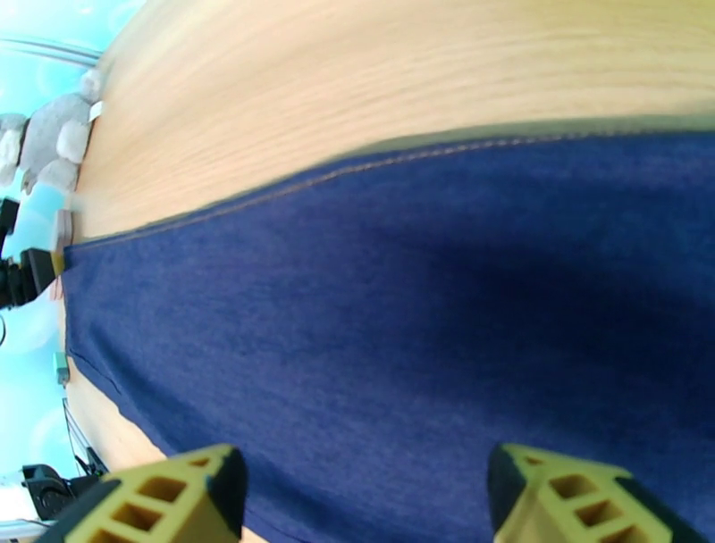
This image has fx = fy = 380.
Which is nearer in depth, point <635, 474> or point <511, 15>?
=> point <635, 474>
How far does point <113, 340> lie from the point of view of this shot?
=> 29.1 cm
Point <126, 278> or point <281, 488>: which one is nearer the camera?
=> point <281, 488>
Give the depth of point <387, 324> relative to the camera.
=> 14.0 cm
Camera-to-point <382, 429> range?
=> 14.1 cm
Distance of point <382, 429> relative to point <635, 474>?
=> 10.1 cm
